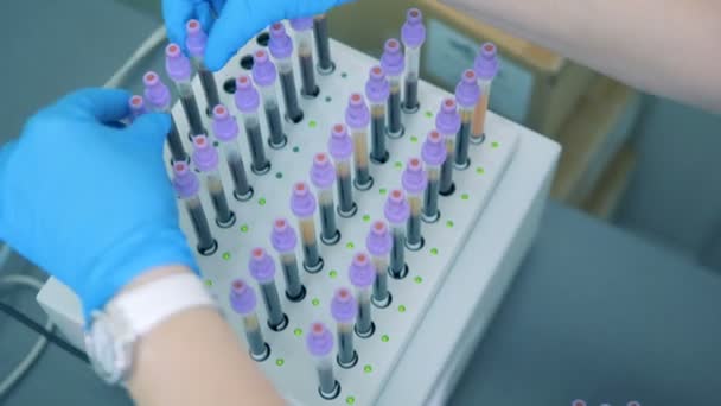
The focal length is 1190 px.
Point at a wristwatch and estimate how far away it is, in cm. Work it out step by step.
Location: (138, 321)
Opposite edges: (90, 359), (195, 276)
Size in the image = √((195 - 90)² + (359 - 276)²) = 134 px
Actual size ≈ 6.8 cm
Depth = focal length × actual size / size in the image = 1190 × 6.8 / 134 = 60.4 cm
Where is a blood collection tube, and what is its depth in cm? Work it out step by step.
Location: (413, 57)
Opposite edges: (410, 112), (414, 8)
Size in the image = √((414 - 410)² + (112 - 8)²) = 104 px
Actual size ≈ 6.4 cm
Depth = focal length × actual size / size in the image = 1190 × 6.4 / 104 = 73.2 cm
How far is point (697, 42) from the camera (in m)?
0.638
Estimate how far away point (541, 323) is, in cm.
79.2
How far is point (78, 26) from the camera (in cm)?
94.3
